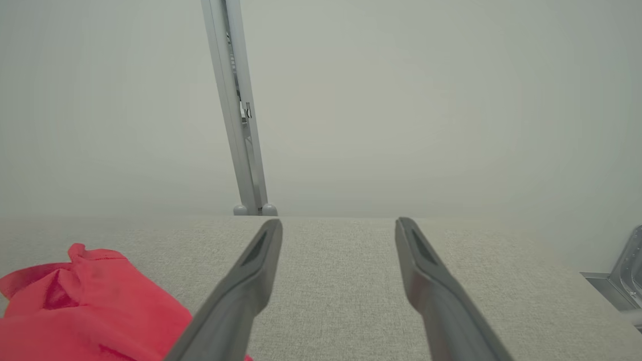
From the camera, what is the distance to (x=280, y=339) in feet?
0.760

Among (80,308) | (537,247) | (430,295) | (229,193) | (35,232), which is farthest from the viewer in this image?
(229,193)

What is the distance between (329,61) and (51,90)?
2.229ft

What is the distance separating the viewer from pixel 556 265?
0.325 m

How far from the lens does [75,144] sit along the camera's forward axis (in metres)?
0.754

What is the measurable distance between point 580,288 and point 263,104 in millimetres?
636

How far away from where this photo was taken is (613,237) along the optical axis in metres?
0.639

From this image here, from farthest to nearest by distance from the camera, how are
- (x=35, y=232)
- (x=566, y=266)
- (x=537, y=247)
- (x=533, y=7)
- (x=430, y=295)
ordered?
(x=533, y=7) → (x=35, y=232) → (x=537, y=247) → (x=566, y=266) → (x=430, y=295)

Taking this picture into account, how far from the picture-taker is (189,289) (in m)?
0.292

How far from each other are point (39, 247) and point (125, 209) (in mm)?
466

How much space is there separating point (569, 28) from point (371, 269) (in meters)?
0.595

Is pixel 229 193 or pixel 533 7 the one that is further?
pixel 229 193

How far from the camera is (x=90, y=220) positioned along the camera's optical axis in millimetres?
468

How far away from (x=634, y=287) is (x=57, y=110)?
1.524 metres

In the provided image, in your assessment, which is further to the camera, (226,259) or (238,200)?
(238,200)

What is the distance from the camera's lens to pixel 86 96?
697mm

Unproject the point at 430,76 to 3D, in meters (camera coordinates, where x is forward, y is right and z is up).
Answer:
(0.582, 0.224, 0.213)

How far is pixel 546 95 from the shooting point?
557 millimetres

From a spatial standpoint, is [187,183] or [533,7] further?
[187,183]

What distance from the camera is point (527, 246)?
36.2cm

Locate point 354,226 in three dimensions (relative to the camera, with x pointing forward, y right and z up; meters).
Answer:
(0.420, 0.050, -0.070)

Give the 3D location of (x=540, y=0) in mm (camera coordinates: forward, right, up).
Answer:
(501, 399, 330)

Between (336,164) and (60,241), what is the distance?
1.699ft
